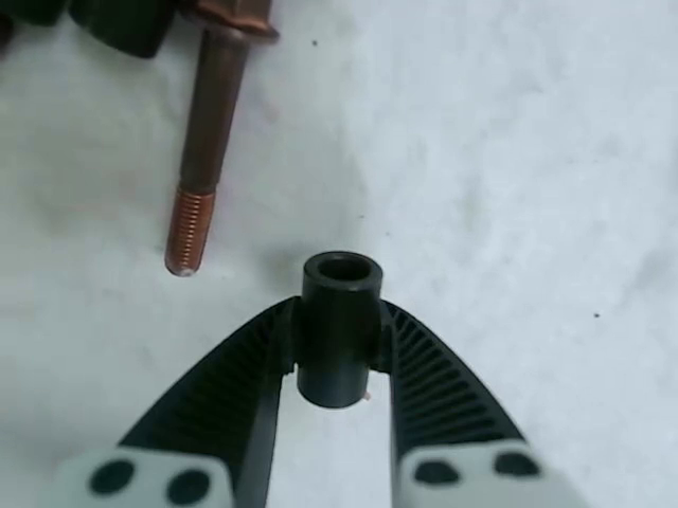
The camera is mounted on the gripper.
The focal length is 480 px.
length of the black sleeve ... 4.2 cm.
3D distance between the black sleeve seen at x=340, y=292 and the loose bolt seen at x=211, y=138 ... 4.8 cm.
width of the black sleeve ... 2.0 cm.
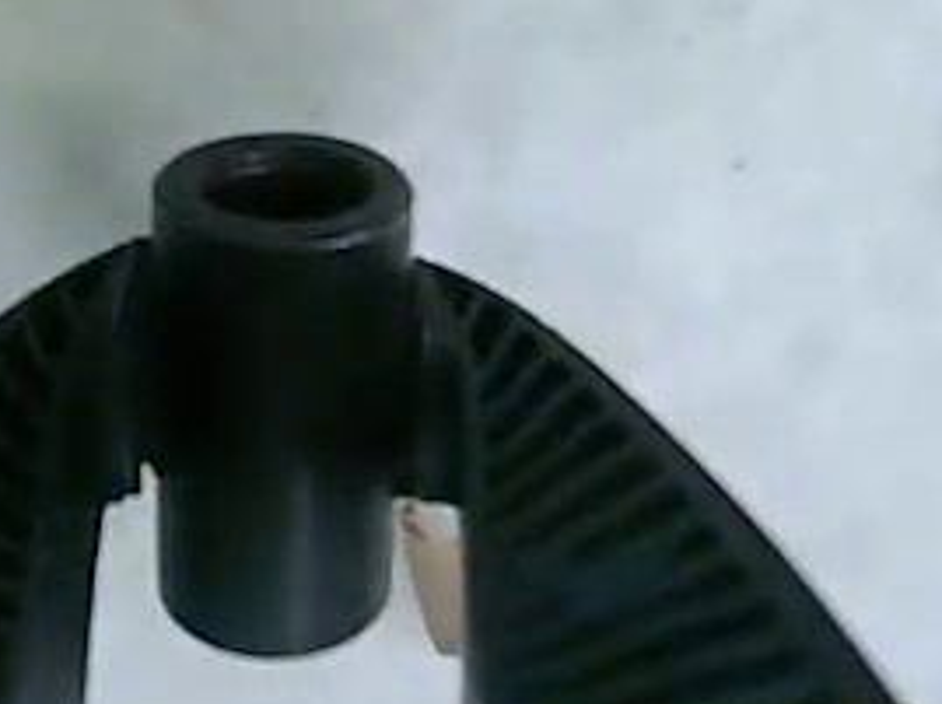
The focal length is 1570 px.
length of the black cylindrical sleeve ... 4.2 cm.
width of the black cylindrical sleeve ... 2.0 cm.
